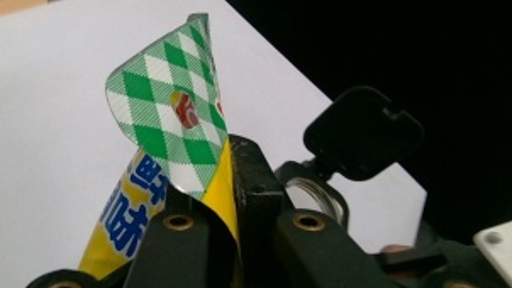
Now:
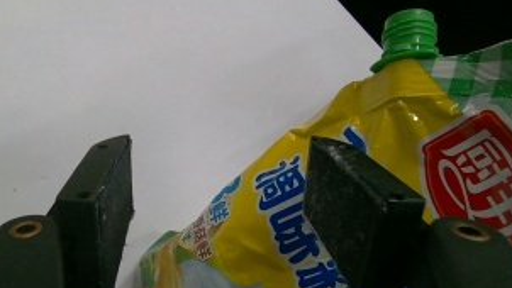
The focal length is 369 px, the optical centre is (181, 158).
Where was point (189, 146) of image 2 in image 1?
[77, 197]
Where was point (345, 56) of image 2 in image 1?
[246, 73]
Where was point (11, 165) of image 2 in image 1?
out of view
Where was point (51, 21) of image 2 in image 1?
out of view
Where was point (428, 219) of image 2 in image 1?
on the gripper
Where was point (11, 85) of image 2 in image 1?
out of view
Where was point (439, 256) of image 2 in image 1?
on the gripper
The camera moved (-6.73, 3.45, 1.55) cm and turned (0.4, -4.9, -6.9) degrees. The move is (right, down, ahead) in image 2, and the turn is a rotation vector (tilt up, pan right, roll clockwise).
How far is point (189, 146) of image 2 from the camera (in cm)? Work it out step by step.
In image 1: (77, 197)
Lens distortion: small
Corrected for the turn = (77, 197) rotated by (-0.4, 4.9, 6.9) degrees = (106, 188)
Parallax in x = 106 - 189 = -83 px
Pixels from centre = 106 - 181 = -75 px
Depth = (focal length * move right - pixels from centre * move ahead) / parallax = (369 * (-6.73) - (-75) * 1.55) / (-83) = (-2483.37 - (-116.25)) / (-83) = -2367.12 / (-83) = 28.5 cm
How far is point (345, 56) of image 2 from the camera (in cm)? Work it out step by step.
In image 1: (246, 73)
Lens distortion: small
Corrected for the turn = (246, 73) rotated by (-0.4, 4.9, 6.9) degrees = (289, 85)
Parallax in x = 289 - 345 = -56 px
Pixels from centre = 289 - 181 = 108 px
Depth = (focal length * move right - pixels from centre * move ahead) / parallax = (369 * (-6.73) - 108 * 1.55) / (-56) = (-2483.37 - 167.4) / (-56) = -2650.77 / (-56) = 47.3 cm
